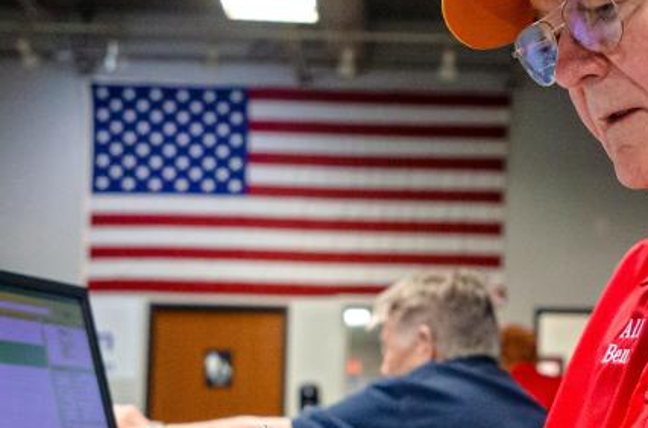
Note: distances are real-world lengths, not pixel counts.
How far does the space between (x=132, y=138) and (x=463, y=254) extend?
2591mm

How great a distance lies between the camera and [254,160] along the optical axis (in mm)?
8341

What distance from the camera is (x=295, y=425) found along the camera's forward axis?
2715mm

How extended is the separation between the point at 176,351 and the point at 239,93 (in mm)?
1972

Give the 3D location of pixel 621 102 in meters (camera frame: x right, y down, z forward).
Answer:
(0.31, -0.12, 1.16)

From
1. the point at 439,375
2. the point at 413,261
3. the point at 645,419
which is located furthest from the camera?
the point at 413,261

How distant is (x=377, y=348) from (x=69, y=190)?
337 centimetres

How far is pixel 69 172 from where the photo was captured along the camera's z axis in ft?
28.9

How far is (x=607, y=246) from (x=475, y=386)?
578cm

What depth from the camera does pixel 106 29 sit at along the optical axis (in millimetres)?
8462

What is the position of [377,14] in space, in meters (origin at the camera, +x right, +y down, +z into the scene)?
(0.43, -1.55, 8.82)

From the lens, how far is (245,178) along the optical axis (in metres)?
8.30

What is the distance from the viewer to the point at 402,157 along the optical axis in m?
8.29

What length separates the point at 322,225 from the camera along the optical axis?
822cm

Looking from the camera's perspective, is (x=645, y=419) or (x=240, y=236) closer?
(x=645, y=419)

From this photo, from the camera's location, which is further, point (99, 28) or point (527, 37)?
point (99, 28)

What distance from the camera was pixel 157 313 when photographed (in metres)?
8.41

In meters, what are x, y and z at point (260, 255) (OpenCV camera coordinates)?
(-0.46, 0.31, 8.21)

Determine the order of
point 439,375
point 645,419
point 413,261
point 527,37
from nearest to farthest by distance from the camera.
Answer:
point 645,419 → point 527,37 → point 439,375 → point 413,261

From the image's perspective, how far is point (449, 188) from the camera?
8.18 metres

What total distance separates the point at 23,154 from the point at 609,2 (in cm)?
819

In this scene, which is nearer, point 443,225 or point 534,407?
point 534,407

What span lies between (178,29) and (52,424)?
7574 millimetres
